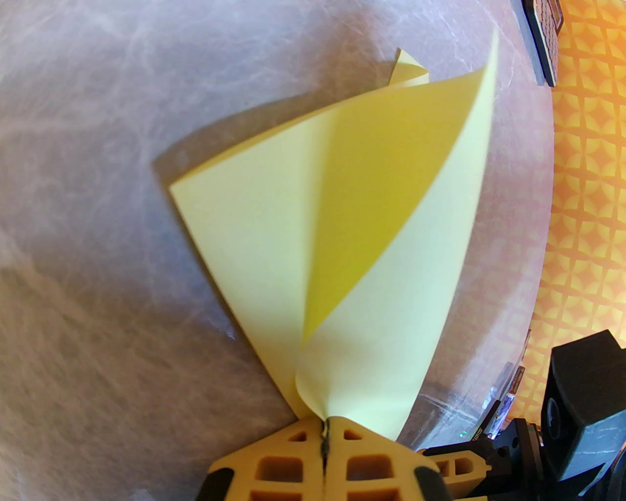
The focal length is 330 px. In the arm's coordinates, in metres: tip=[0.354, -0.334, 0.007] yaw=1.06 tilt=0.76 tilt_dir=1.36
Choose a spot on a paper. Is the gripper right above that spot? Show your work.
Paper: at (329, 228)
Where the gripper would land: (296, 413)
Offset right in the picture: about 0.003 m
Offset up in the picture: about 0.057 m
Picture right, in the arm's axes = (cos(yaw), sin(yaw)) = (cos(1.06), sin(1.06)) = (0.489, 0.872)
Picture up, in the arm's axes = (-sin(yaw), cos(yaw)) = (-0.872, 0.489)
Move = offset right * picture right + offset up * picture up = 0.003 * (0.489, 0.872) + 0.057 * (-0.872, 0.489) = (-0.048, 0.030) m
Goal = tip + move = (0.354, -0.334) + (-0.048, 0.030) = (0.306, -0.304) m
Distance to move = sqrt((-0.048)^2 + 0.030^2) = 0.057 m
Lined up (within 0.02 m)? 0.057 >= 0.02, so no
